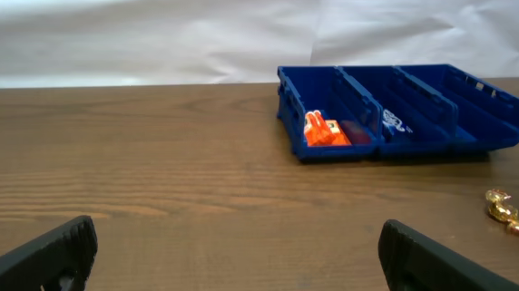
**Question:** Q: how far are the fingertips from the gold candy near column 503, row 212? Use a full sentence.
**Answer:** The separation between the fingertips and the gold candy near column 503, row 212 measures 36.0 cm.

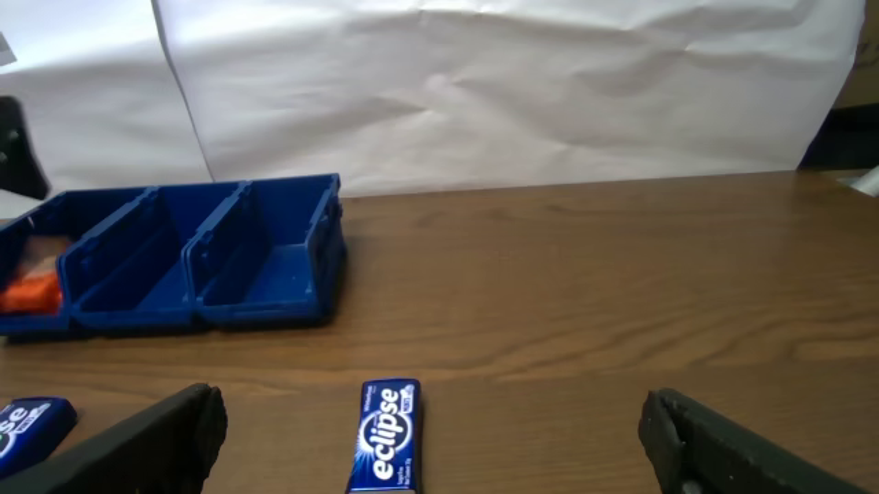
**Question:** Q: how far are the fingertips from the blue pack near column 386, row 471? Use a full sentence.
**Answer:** The separation between the fingertips and the blue pack near column 386, row 471 measures 16.9 cm.

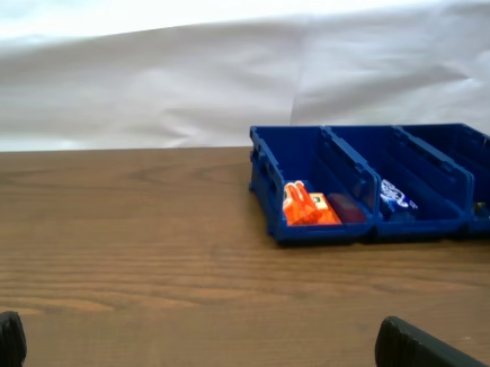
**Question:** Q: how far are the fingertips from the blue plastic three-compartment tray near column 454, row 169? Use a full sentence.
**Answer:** The separation between the fingertips and the blue plastic three-compartment tray near column 454, row 169 measures 39.6 cm.

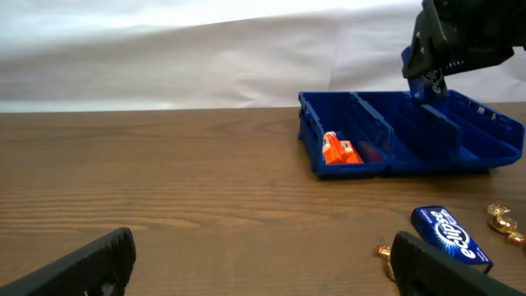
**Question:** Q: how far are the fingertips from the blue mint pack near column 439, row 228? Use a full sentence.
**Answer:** The separation between the fingertips and the blue mint pack near column 439, row 228 measures 27.6 cm.

